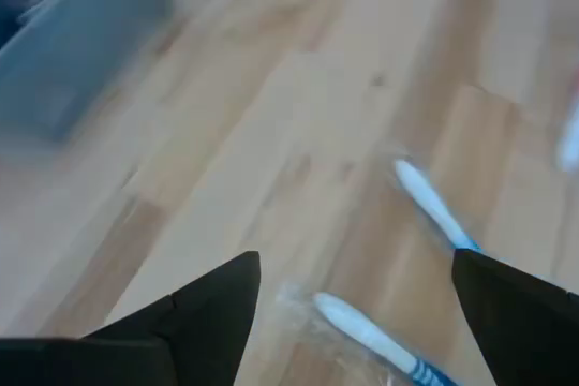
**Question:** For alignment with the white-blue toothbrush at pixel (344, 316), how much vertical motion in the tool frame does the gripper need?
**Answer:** 70 millimetres down

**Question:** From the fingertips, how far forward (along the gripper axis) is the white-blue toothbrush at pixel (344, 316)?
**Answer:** about 57 millimetres

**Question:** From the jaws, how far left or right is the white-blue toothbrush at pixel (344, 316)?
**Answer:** 2 millimetres left

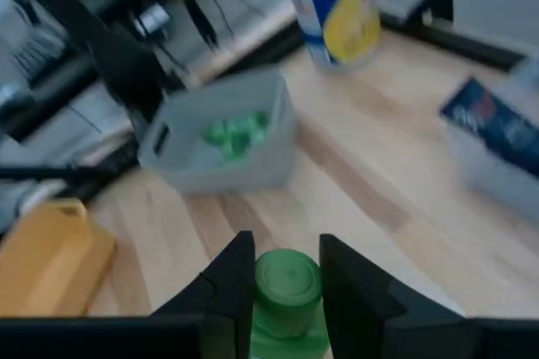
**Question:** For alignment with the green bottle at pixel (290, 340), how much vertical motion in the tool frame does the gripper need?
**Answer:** 19 millimetres down

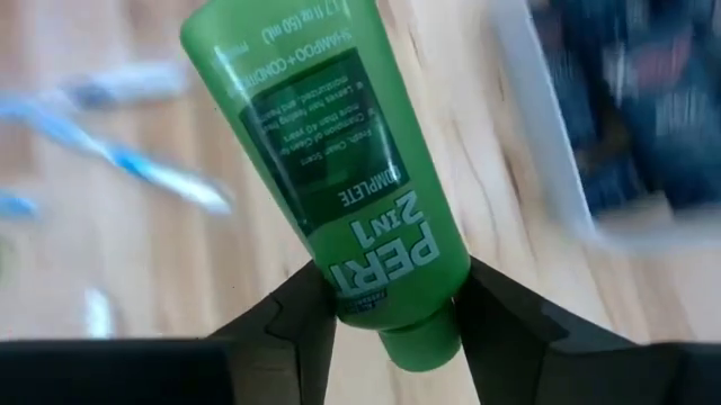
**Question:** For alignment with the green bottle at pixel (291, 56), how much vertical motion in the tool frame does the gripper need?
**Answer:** 58 millimetres up

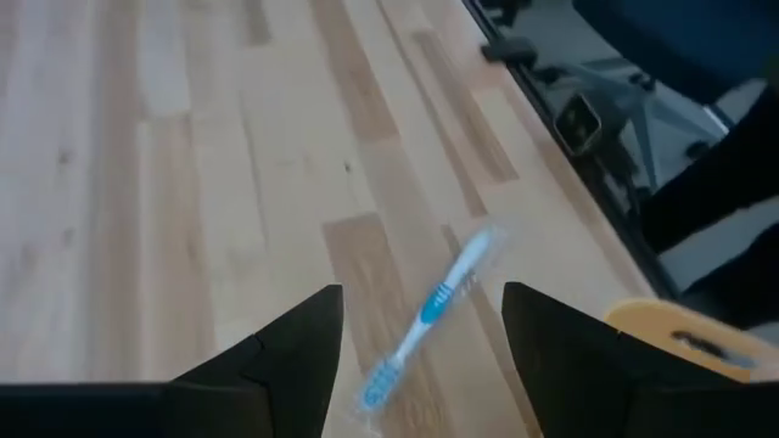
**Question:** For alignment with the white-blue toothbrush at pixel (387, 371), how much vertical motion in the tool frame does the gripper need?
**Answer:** 124 millimetres down

